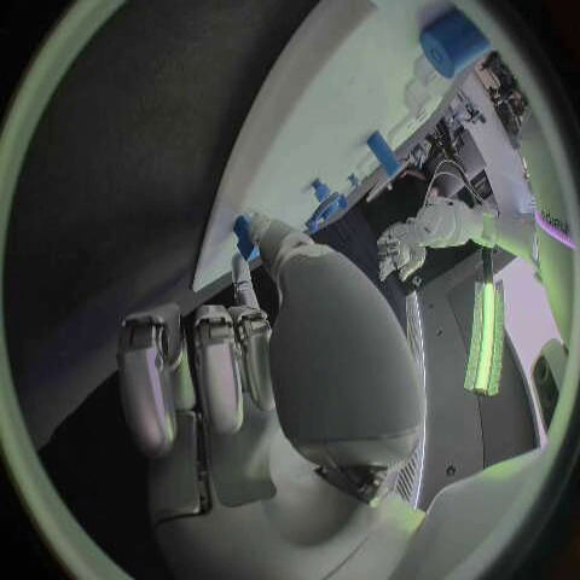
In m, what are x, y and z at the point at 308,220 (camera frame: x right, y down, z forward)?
(0.043, -0.103, 0.290)

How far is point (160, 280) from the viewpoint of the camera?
0.114 m

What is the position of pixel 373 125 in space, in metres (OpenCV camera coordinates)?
(0.076, -0.113, 0.100)

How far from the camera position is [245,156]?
2.78 inches

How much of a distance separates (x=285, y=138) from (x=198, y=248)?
100mm

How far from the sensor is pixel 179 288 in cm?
15.1

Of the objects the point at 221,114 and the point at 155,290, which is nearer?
the point at 221,114

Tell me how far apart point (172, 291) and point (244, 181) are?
123 millimetres

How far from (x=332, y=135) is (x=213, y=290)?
226 millimetres

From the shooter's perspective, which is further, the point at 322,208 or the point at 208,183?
the point at 322,208

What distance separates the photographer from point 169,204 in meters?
0.071

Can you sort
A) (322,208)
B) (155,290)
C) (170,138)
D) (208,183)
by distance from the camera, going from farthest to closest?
(322,208) > (155,290) > (208,183) > (170,138)

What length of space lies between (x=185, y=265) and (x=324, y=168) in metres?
0.140

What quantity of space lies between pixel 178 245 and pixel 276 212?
0.088 m

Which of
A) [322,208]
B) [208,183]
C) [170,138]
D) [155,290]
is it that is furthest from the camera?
[322,208]

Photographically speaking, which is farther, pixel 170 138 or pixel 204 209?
pixel 204 209

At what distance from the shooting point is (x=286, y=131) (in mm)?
61

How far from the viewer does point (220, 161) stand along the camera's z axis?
0.244 ft

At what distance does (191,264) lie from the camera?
135mm

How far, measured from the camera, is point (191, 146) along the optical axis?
0.056 meters

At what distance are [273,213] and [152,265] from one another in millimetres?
106

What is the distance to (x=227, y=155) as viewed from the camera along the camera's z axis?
0.074 m

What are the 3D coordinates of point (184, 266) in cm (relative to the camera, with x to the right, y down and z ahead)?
(-9.0, -1.7, 12.9)
